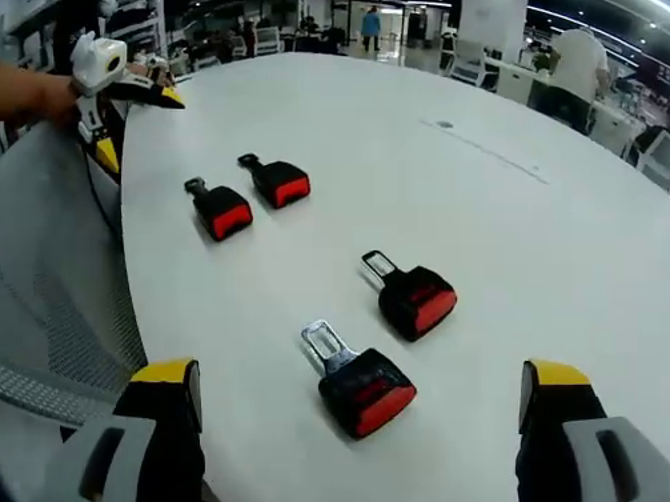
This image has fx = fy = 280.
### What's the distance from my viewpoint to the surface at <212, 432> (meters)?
It's 0.157m away.

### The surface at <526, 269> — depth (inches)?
Approximately 11.0in.

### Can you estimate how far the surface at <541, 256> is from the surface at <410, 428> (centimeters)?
About 27.8cm, straight-line.

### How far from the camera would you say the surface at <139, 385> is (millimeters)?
It's about 77mm away.

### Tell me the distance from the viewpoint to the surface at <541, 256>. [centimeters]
I'd estimate 29.8cm.

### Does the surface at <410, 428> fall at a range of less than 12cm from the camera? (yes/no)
No

